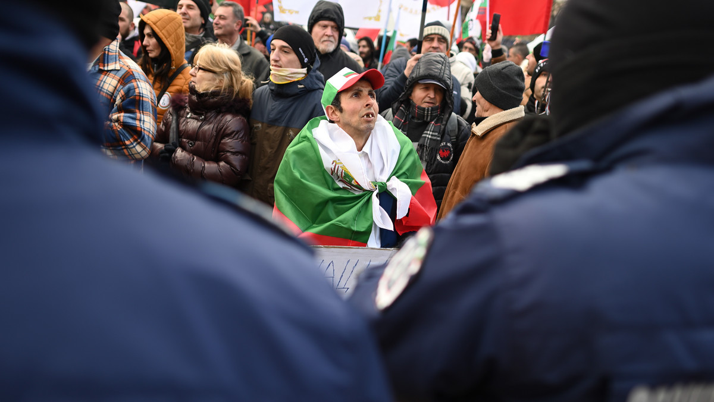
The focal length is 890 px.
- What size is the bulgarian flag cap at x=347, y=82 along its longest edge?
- 0.25 meters.
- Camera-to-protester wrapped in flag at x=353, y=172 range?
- 3.46 meters.
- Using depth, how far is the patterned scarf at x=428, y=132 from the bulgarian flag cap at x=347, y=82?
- 0.55 meters.
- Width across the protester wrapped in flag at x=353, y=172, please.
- 0.58 meters.
